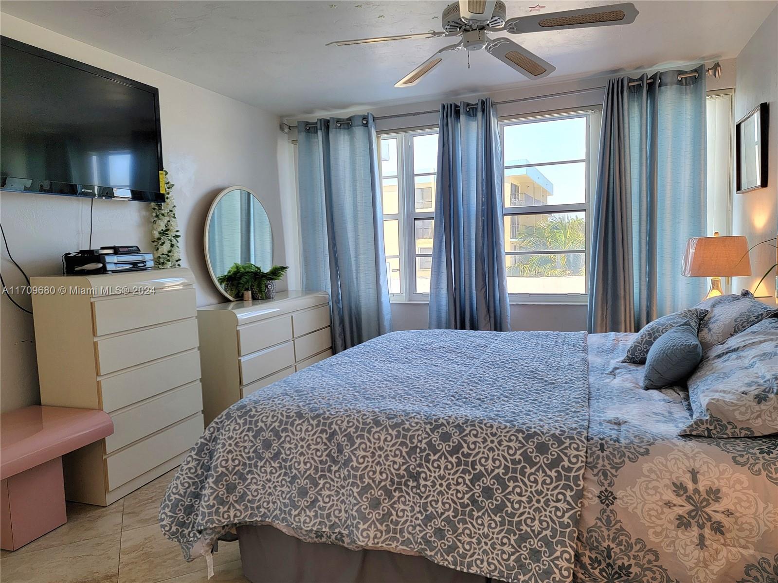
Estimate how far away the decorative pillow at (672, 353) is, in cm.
228.1
